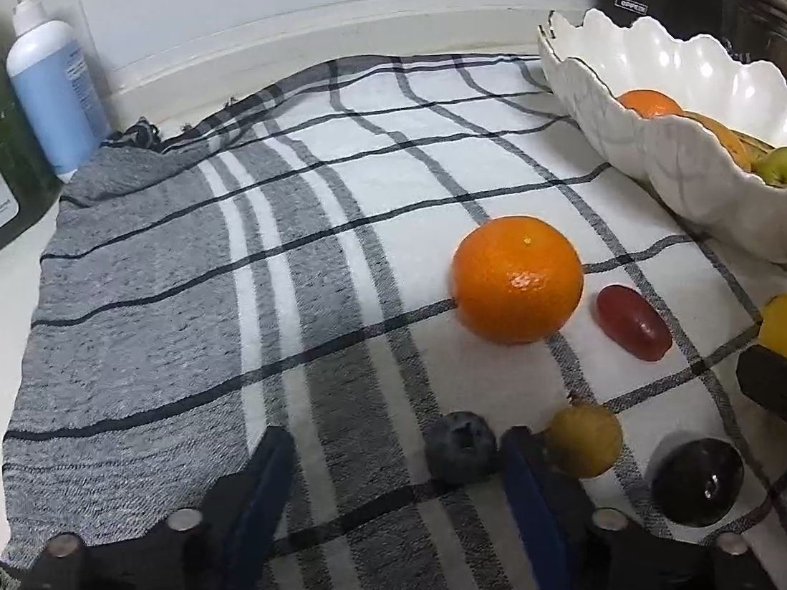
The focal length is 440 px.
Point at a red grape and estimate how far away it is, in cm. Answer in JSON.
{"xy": [631, 323], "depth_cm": 14.1}
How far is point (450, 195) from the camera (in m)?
0.212
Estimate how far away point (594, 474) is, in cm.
11.4
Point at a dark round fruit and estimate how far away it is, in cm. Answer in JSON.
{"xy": [697, 480], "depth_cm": 9.8}
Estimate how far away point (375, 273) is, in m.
0.181
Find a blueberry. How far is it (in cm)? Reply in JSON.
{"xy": [462, 448], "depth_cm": 11.9}
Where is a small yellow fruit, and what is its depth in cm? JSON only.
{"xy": [584, 441], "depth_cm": 11.3}
